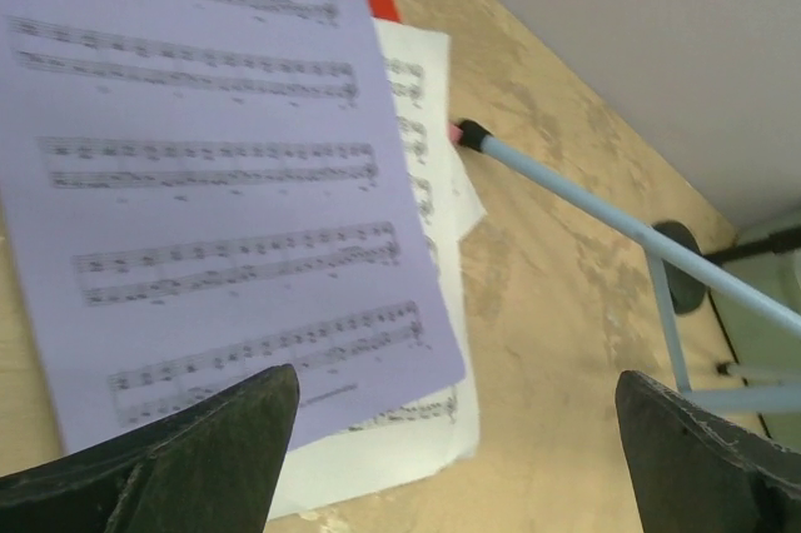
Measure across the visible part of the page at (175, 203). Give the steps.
Physical span ≈ 21.1 cm
Opposite edges: (12, 247), (400, 144)
Span in pixels = sqrt((400 - 12)^2 + (247 - 144)^2) = 401 px
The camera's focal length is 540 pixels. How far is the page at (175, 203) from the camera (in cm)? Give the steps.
Depth = focal length * physical span / span in pixels = 540 * 21.1 / 401 = 28.4 cm
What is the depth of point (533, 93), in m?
0.49
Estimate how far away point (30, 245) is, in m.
0.22
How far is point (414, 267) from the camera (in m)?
0.35
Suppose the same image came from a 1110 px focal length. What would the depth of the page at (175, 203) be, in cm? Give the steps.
Depth = focal length * physical span / span in pixels = 1110 * 21.1 / 401 = 58.4 cm
